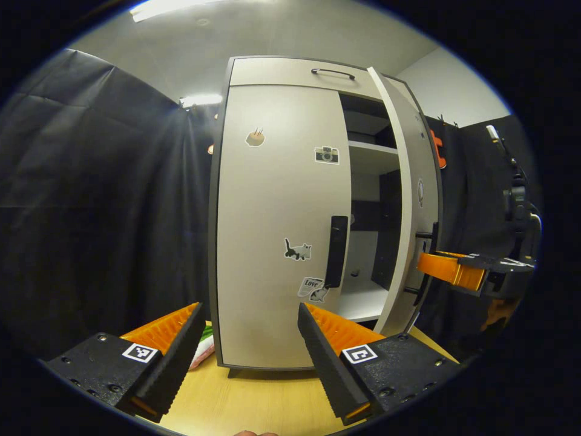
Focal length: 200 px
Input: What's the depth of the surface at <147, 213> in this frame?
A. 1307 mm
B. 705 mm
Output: B
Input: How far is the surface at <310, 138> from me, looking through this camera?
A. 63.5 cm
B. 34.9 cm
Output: B
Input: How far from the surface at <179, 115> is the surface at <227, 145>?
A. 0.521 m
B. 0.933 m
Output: B
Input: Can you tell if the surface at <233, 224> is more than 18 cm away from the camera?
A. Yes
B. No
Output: A
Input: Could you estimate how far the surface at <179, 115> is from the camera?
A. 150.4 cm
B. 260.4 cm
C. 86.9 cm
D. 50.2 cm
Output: C
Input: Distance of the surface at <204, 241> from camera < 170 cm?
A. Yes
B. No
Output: A
